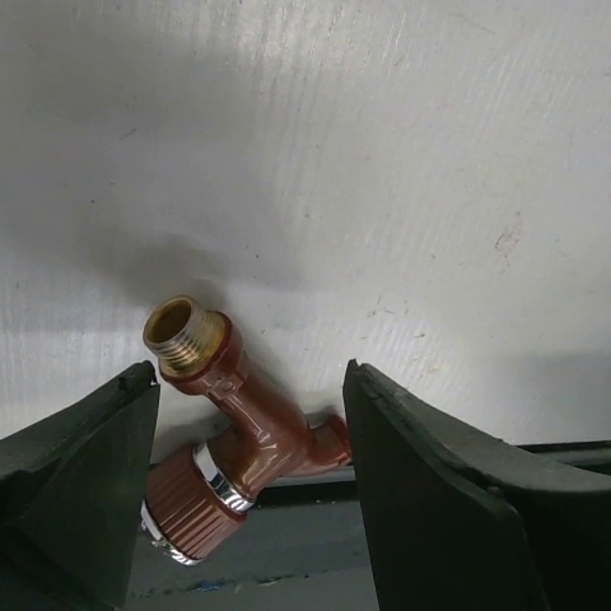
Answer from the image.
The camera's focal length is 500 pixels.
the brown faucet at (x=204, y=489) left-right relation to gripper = left
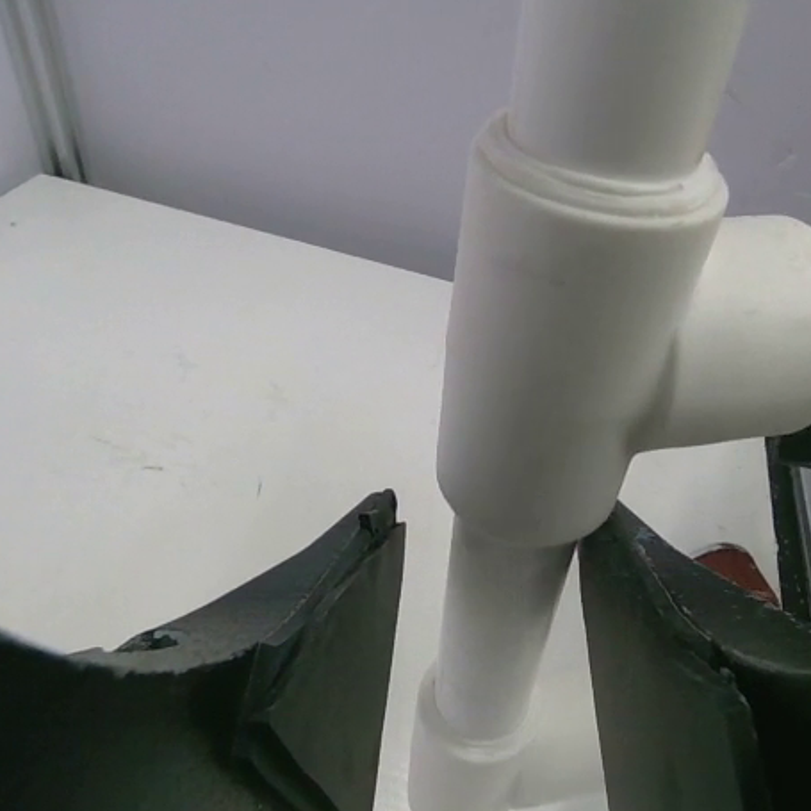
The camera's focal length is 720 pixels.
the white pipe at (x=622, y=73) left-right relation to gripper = right
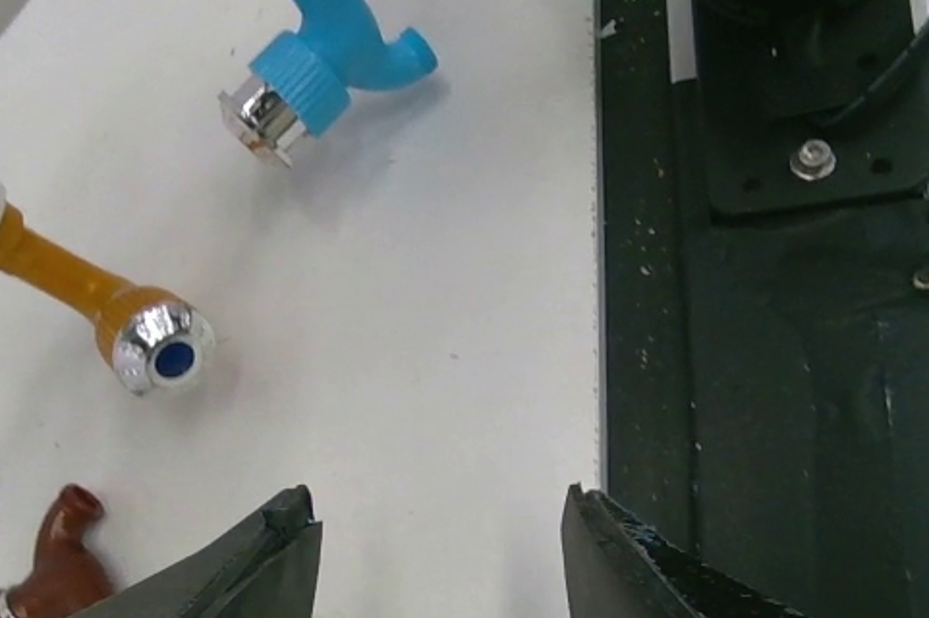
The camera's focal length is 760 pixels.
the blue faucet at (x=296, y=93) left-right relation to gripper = left
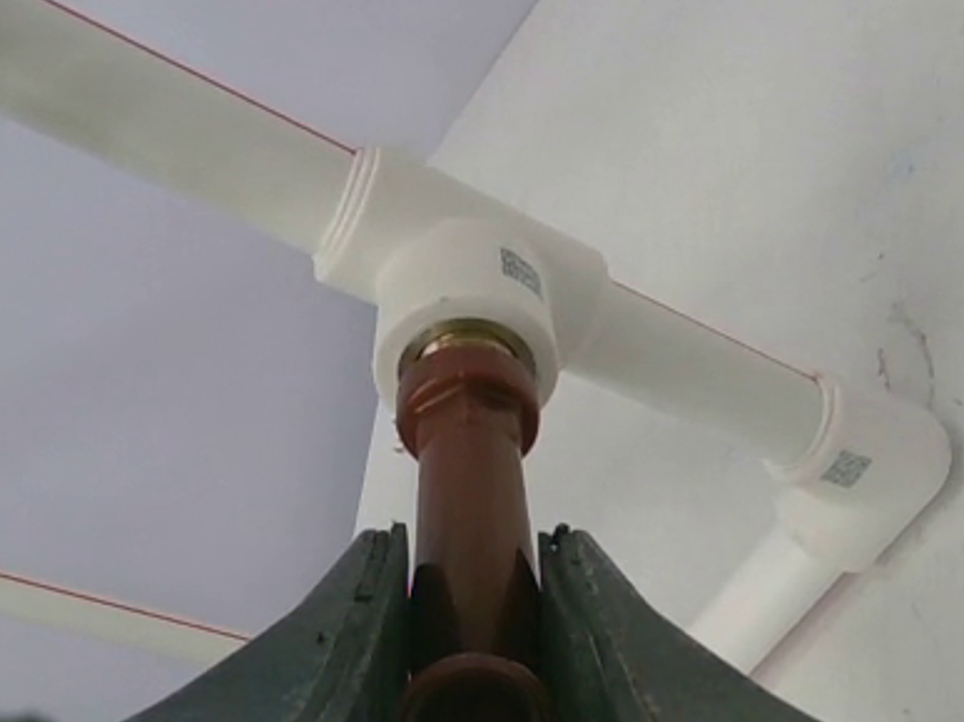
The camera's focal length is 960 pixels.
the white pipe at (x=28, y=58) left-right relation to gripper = left
